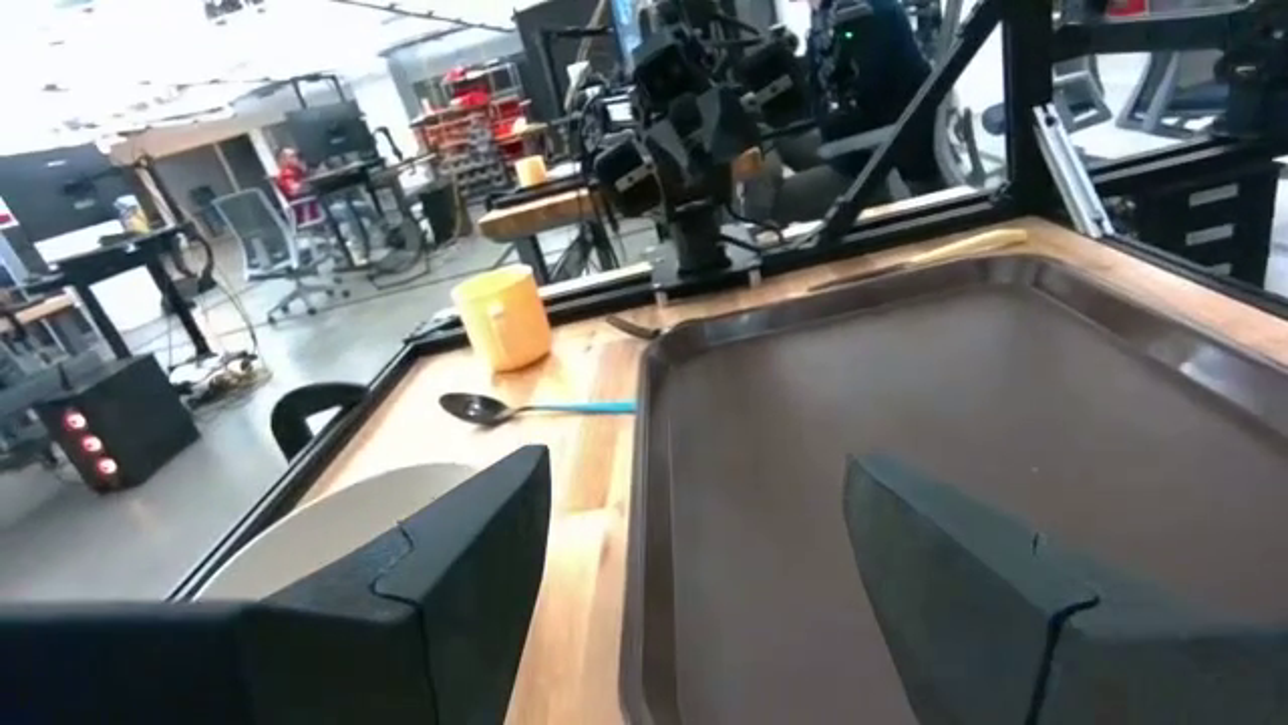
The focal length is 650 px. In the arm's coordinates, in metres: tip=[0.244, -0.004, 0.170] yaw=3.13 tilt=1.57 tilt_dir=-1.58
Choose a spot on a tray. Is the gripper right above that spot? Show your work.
Tray: pixel (906, 405)
Going straight down, the gripper lands: below the picture
Offset right in the picture ≈ 0.123 m
Offset up in the picture ≈ 0.303 m
Picture right, in the arm's axes = (cos(yaw), sin(yaw)) = (cos(3.13), sin(3.13)) = (-1.000, 0.012)
Picture up, in the arm's axes = (-sin(yaw), cos(yaw)) = (-0.012, -1.000)
Move = offset right × picture right + offset up × picture up = 0.123 × (-1.000, 0.012) + 0.303 × (-0.012, -1.000) = (-0.127, -0.302) m
Goal = tip + move = (0.244, -0.004) + (-0.127, -0.302) = (0.117, -0.306) m
Length of the move = √((-0.127)² + (-0.302)²) = 0.328 m
Lined up (within 0.02 m)? 0.328 ≥ 0.02, so no
